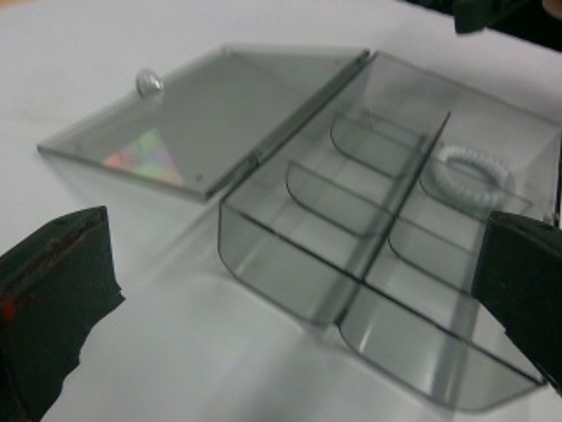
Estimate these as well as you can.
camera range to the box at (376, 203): 0.226 m
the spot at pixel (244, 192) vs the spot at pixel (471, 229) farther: the spot at pixel (471, 229)
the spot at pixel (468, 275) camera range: 0.201 m
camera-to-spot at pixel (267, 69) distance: 0.317 m
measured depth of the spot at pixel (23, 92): 0.245 m
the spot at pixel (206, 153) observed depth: 0.234 m
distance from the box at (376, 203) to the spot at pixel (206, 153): 0.107 m
